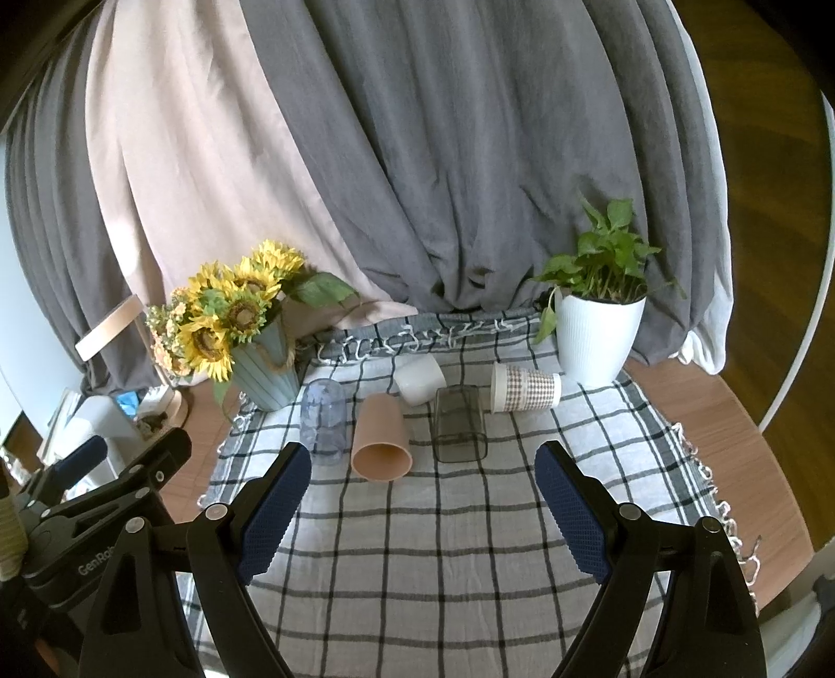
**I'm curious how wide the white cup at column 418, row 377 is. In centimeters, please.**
6.5 centimeters.

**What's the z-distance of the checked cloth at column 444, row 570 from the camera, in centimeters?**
28.0 centimeters.

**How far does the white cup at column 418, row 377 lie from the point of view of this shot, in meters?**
0.456 meters.

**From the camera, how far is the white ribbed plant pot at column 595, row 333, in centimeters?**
38.1 centimeters.

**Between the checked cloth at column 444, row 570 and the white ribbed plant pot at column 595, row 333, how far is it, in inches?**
13.5 inches.

